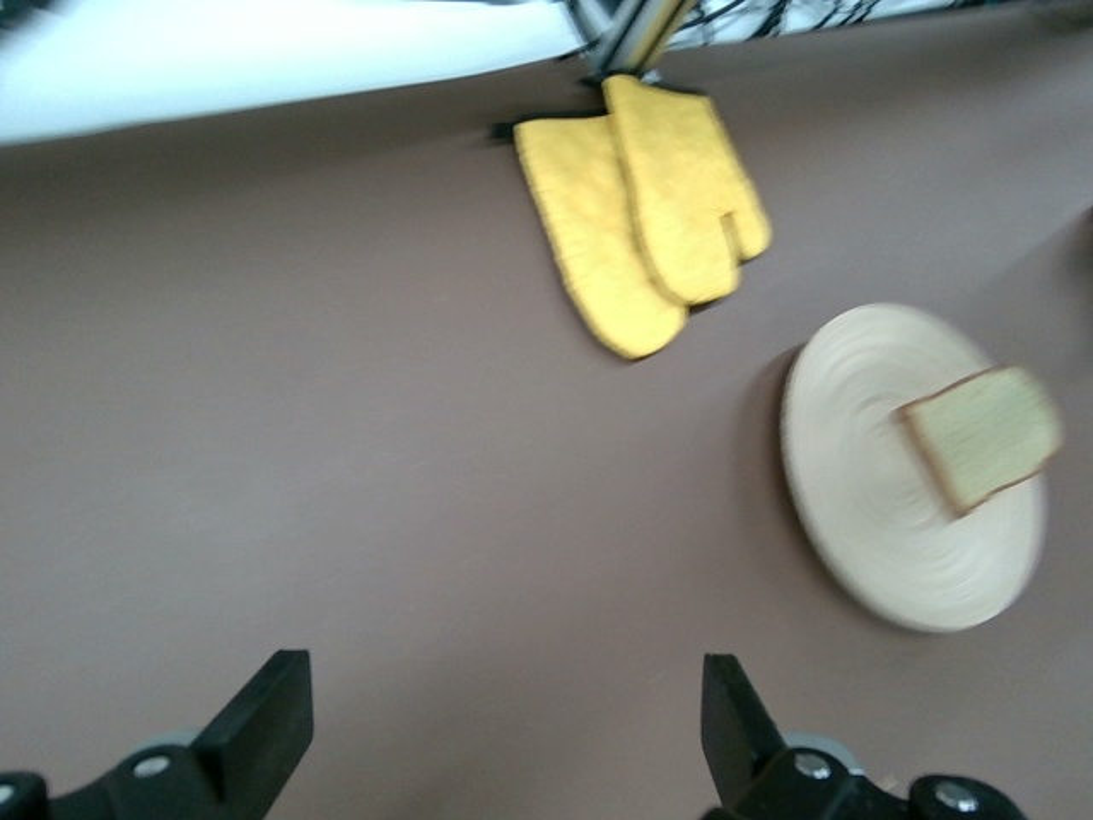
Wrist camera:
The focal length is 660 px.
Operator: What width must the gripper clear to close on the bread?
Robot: My estimate is 10.6 centimetres.
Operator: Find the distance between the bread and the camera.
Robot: Roughly 61.6 centimetres.
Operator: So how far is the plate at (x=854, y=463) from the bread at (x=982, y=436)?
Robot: They're about 13.3 centimetres apart.
